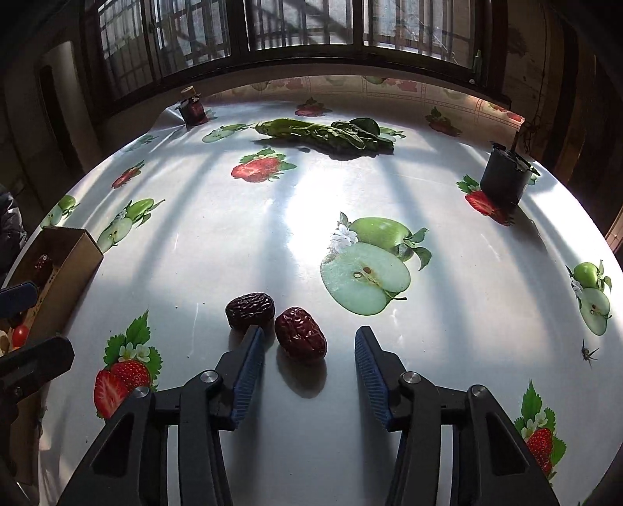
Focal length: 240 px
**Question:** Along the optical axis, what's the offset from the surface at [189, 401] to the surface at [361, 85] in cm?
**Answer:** ~31.4 centimetres

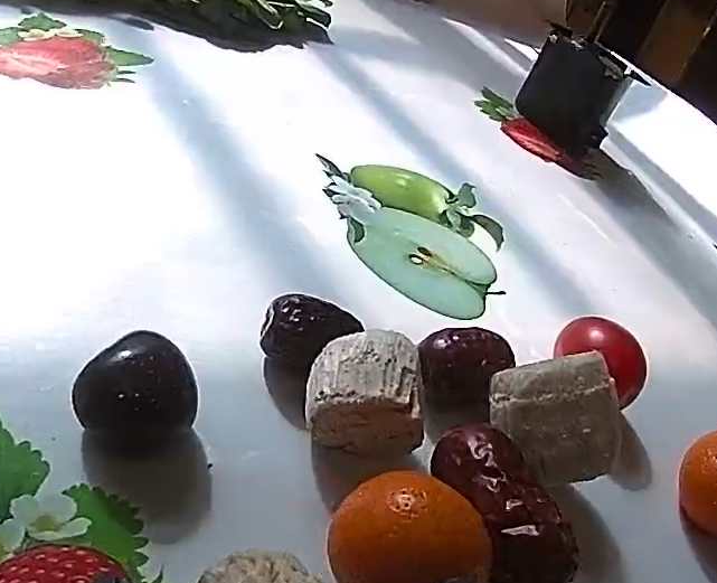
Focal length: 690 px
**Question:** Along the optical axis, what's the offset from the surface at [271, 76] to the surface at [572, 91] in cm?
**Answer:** ~6.9 centimetres

